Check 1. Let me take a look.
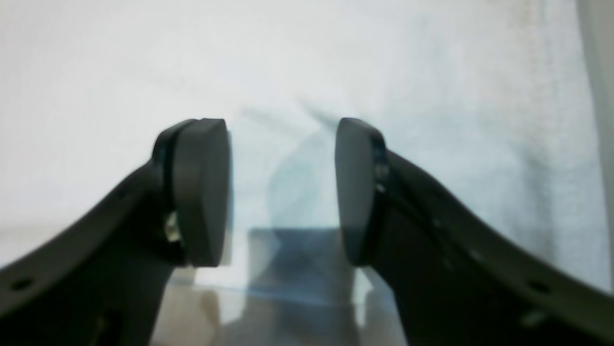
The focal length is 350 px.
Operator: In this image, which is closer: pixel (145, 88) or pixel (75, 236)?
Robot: pixel (75, 236)
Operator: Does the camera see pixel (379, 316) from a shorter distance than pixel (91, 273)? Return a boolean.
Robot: False
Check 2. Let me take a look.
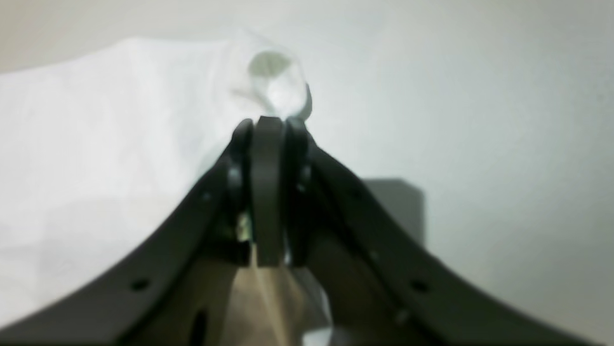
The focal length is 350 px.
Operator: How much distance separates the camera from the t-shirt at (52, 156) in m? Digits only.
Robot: 0.125
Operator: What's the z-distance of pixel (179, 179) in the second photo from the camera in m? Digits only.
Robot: 0.121
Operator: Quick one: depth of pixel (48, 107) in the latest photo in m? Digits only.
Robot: 0.124
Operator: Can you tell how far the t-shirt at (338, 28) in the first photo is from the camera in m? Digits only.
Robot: 0.129
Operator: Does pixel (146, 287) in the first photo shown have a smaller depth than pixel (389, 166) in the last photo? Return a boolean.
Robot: True
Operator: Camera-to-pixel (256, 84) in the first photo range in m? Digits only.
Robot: 0.128
